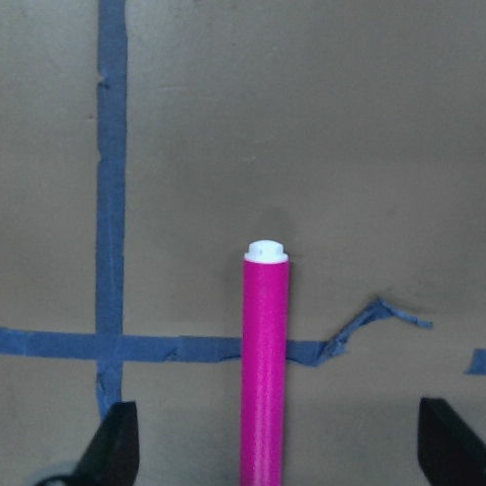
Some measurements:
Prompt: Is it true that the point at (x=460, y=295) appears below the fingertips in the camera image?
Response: no

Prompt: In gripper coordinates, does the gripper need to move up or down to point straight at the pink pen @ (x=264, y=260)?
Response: up

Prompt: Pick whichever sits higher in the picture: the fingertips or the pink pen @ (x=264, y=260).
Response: the pink pen @ (x=264, y=260)

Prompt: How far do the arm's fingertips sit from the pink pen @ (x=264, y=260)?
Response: approx. 5.3 cm

